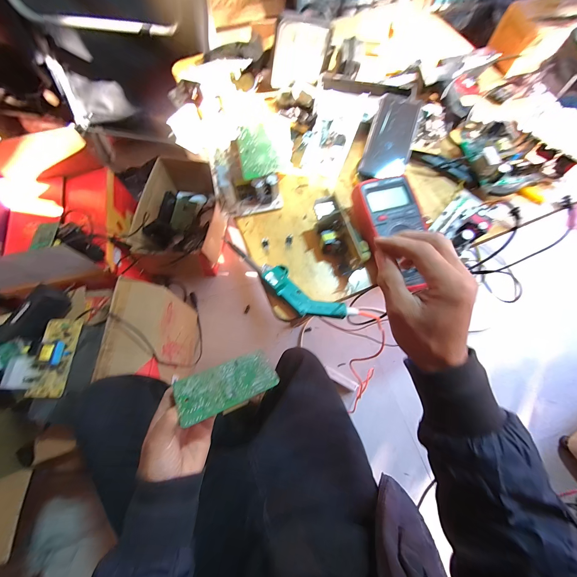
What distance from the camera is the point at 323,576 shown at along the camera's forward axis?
278 mm

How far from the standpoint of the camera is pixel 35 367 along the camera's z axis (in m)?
0.512

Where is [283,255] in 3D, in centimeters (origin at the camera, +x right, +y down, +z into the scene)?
(-0.8, -5.3, 41.8)

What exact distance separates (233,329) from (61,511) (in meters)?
0.688

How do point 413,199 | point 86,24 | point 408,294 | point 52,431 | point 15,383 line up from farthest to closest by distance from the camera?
point 86,24 → point 52,431 → point 15,383 → point 413,199 → point 408,294

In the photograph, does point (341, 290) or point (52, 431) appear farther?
point (52, 431)

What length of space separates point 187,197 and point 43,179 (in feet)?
1.460

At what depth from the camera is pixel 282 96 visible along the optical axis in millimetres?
528

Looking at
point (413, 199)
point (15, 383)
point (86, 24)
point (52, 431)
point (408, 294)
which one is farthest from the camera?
point (86, 24)

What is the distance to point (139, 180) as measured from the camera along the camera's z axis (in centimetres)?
107.6

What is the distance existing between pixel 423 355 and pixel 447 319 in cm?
4.5

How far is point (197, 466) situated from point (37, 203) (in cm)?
94.7

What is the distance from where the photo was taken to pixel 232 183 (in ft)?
1.468

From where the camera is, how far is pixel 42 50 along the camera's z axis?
782 millimetres

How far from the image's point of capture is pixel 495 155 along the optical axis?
0.415m

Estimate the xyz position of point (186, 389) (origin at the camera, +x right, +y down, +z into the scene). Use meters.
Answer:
(-0.134, 0.131, 0.337)

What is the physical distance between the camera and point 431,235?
252 mm

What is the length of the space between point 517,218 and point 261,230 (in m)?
0.419

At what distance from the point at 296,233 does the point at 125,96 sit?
91.1 centimetres

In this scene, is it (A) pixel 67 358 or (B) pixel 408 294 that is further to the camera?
(A) pixel 67 358

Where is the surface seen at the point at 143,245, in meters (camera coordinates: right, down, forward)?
(-0.494, -0.146, 0.877)

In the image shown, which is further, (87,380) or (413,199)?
(87,380)

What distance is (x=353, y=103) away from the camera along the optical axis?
1.470 ft
